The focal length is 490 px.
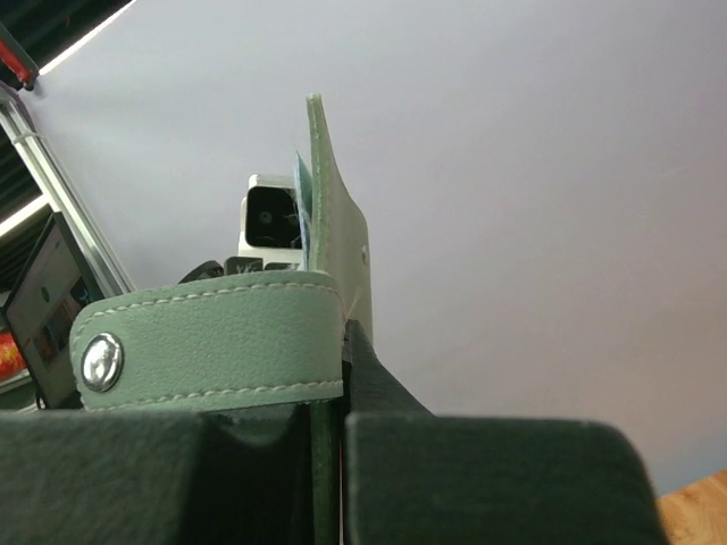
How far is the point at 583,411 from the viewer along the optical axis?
0.653m

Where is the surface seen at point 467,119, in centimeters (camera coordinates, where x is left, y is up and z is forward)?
(-13.6, 20.1, 64.3)

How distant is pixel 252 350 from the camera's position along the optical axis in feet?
0.264

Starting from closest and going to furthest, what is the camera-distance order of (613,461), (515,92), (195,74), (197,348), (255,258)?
(613,461), (197,348), (255,258), (515,92), (195,74)

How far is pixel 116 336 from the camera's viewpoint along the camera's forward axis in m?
0.084

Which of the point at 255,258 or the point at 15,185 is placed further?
the point at 15,185

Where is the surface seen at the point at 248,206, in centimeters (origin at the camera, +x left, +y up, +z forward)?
(7.0, 4.0, 29.6)

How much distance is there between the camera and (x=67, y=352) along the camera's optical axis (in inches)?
25.21

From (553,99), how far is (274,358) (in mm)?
650

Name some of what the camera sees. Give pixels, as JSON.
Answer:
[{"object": "cover", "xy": [340, 227]}]

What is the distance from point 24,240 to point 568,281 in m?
4.499

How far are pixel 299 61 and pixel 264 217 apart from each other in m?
0.443

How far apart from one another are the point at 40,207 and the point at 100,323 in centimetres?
424.4

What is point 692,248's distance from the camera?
62.0 cm

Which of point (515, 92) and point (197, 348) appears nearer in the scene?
point (197, 348)

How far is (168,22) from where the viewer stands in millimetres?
676

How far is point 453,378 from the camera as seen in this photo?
0.673 m

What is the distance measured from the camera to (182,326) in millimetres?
82
